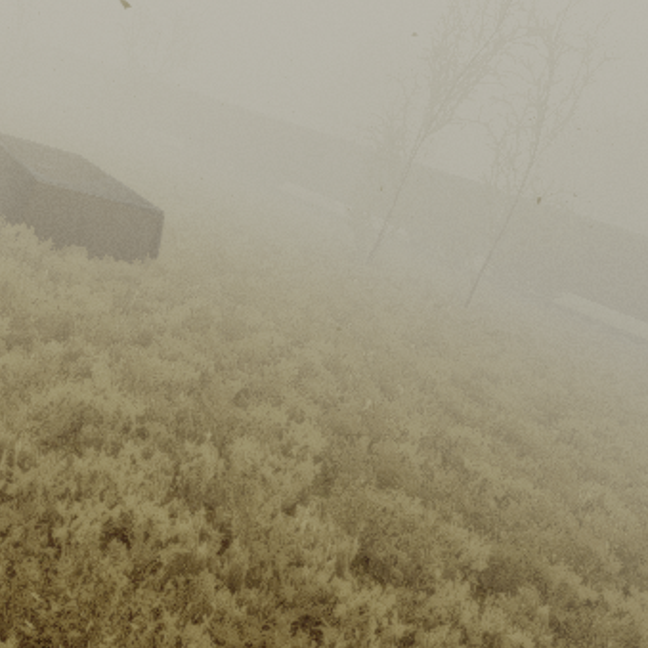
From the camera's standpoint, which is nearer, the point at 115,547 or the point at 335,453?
the point at 115,547

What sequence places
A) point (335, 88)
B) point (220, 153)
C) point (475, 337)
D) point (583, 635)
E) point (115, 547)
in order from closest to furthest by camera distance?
1. point (115, 547)
2. point (583, 635)
3. point (475, 337)
4. point (220, 153)
5. point (335, 88)

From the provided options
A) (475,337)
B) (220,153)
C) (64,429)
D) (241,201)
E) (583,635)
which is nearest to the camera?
(64,429)

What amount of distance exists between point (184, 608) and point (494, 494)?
480 cm

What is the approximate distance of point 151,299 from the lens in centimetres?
1051

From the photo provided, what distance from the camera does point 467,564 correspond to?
706 centimetres

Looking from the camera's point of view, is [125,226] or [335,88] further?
[335,88]

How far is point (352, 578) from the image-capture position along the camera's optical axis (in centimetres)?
598

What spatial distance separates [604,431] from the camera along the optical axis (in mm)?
14303

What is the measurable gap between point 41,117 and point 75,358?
31.8 meters

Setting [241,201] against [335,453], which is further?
[241,201]

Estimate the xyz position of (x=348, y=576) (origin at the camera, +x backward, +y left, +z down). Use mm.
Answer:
(-6047, -161, 2166)

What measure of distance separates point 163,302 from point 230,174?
108 ft

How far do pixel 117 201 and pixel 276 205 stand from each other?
2305cm

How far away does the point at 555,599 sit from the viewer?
7.25 metres

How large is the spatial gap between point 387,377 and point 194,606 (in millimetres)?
7279

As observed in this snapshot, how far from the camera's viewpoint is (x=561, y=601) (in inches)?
285

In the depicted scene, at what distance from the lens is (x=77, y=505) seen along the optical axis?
485 centimetres

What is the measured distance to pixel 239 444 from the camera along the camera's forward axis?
22.5ft
